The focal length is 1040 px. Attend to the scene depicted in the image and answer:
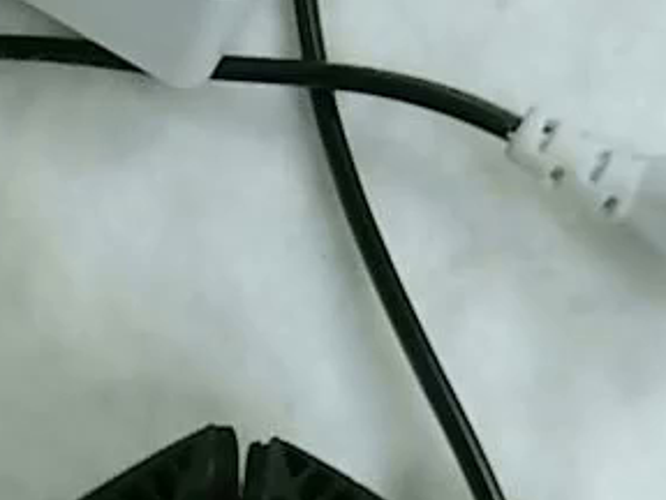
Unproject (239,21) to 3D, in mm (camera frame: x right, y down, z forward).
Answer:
(-12, -28, 131)

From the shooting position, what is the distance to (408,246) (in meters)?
0.141

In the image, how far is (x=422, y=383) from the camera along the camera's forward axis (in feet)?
0.433

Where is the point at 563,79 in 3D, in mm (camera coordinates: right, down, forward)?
(31, -23, 145)

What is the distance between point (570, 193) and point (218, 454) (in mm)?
57

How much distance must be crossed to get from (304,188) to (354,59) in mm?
19

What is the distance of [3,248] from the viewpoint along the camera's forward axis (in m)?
0.139

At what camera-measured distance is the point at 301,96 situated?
0.144 meters

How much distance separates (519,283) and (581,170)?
0.017 m

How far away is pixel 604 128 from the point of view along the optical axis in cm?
14.5

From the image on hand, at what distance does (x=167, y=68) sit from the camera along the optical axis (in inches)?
5.28

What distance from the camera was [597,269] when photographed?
0.464 ft

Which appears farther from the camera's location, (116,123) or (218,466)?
(116,123)

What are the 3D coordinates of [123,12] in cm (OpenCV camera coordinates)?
(-2.6, -2.9, 12.9)

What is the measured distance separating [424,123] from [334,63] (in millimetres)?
15

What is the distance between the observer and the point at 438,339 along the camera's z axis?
13.9 centimetres

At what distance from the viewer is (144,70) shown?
137 millimetres

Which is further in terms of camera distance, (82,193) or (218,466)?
(82,193)

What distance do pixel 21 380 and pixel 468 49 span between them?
0.246 ft
